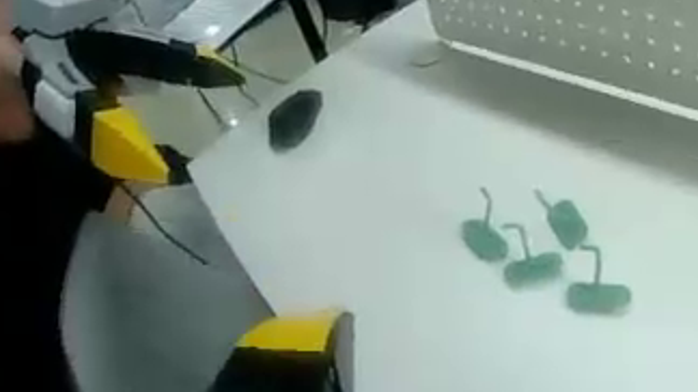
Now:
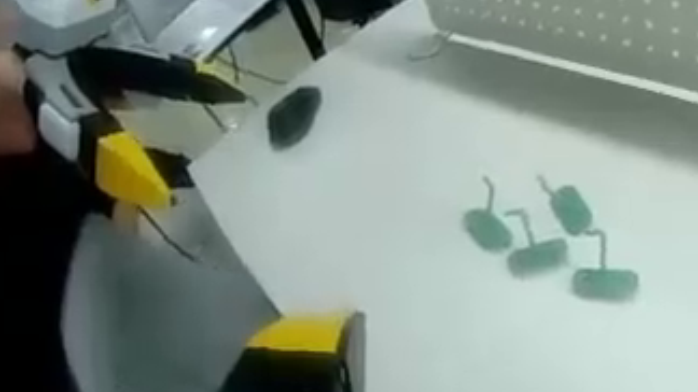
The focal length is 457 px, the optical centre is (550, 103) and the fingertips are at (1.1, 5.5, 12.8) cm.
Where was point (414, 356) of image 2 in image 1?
[409, 362]
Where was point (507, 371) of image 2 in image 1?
[501, 381]
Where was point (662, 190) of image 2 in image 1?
[658, 207]
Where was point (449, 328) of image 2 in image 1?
[444, 336]
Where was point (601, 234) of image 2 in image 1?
[596, 249]
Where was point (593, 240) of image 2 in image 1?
[588, 254]
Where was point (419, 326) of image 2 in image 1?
[414, 333]
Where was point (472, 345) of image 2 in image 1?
[467, 354]
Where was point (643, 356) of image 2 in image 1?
[635, 370]
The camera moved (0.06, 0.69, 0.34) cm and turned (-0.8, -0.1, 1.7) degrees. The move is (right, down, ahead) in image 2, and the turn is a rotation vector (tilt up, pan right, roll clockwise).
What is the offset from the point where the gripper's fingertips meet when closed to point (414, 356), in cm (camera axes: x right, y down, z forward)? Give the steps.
Same point in image 1: (409, 362)
Lens distortion: too large to triangulate
Depth by eye ~ 27.0 cm
Right of the camera ~ -9.4 cm
Down from the camera ~ 17.4 cm
Offset = (right, down, depth) - fingertips = (-9.4, 17.4, 27.0) - (1.1, 5.5, 12.8) = (-10.5, 11.9, 14.2) cm
Between the fingers? no
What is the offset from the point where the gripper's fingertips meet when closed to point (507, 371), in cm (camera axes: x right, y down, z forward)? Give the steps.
Same point in image 1: (501, 381)
Lens distortion: too large to triangulate
Depth by eye ~ 25.6 cm
Right of the camera ~ -2.8 cm
Down from the camera ~ 17.2 cm
Offset = (right, down, depth) - fingertips = (-2.8, 17.2, 25.6) - (1.1, 5.5, 12.8) = (-3.9, 11.7, 12.8) cm
Between the fingers? no
